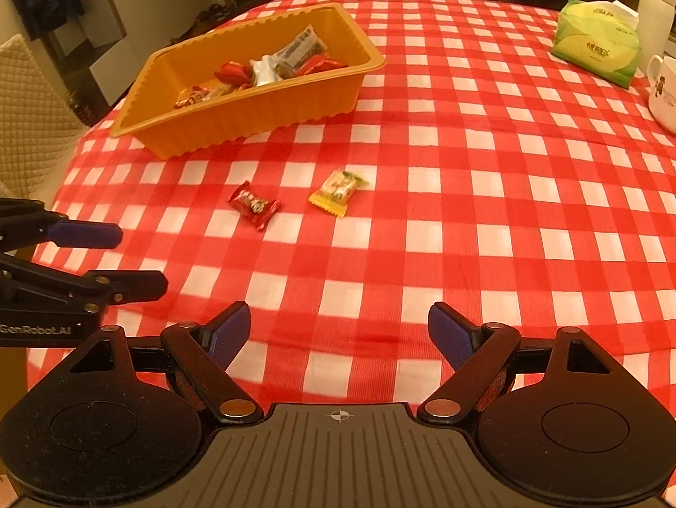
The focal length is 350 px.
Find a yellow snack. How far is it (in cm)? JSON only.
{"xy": [334, 196], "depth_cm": 28.0}
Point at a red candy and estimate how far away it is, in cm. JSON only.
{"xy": [258, 210], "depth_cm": 27.7}
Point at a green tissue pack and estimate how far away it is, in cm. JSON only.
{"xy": [596, 37], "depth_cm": 33.6}
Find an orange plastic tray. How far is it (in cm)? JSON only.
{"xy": [170, 132], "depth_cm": 30.9}
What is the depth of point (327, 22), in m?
0.416
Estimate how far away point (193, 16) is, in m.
2.396
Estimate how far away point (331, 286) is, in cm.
24.5
